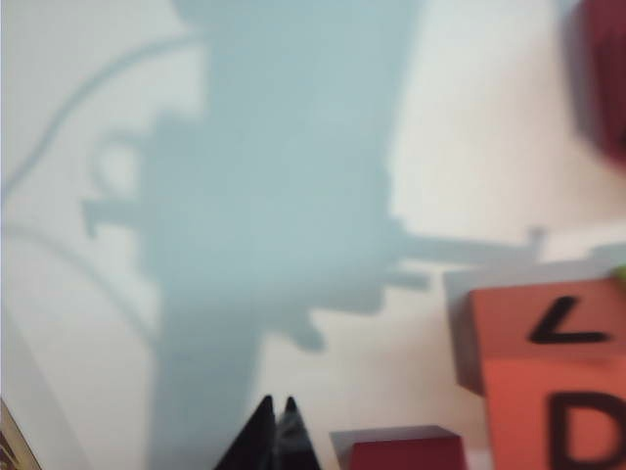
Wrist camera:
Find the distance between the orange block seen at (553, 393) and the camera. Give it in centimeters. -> About 12.8 centimeters
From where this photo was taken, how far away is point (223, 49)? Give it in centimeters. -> About 16.3 centimeters
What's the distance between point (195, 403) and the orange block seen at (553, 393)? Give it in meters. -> About 0.173 meters
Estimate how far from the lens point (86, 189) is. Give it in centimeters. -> About 20.1 centimeters
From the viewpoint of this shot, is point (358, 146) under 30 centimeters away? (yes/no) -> Yes
